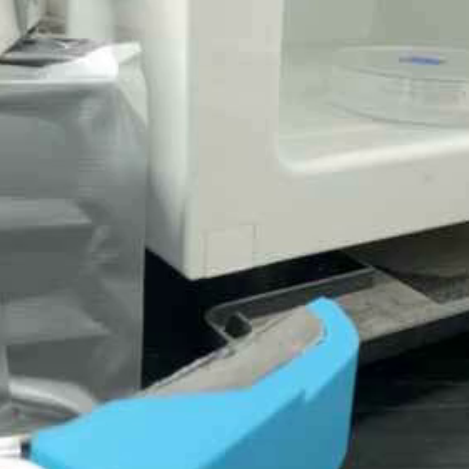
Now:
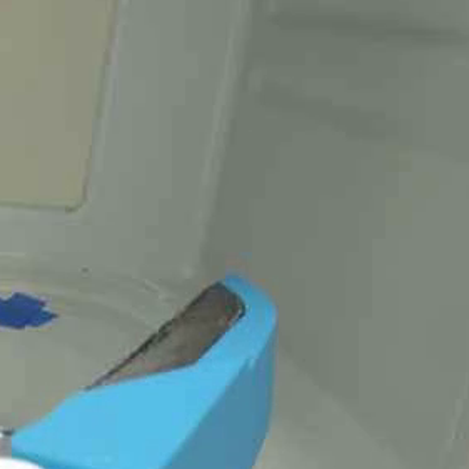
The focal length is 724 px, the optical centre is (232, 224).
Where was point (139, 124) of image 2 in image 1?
out of view
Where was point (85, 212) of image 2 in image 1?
out of view
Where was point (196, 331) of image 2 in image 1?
on the gripper
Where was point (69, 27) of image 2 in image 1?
out of view
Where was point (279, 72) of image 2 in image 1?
out of view
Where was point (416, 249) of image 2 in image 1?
out of view
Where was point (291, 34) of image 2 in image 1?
out of view
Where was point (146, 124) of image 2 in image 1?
out of view
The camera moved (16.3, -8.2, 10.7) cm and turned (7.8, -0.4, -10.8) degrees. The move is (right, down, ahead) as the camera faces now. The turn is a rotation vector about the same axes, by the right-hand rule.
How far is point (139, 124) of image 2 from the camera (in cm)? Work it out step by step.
Match in image 1: out of view, so can't triangulate
Depth by eye ~ 42.9 cm
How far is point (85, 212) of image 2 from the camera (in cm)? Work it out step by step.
Match in image 1: out of view, so can't triangulate
Depth by eye ~ 43.1 cm
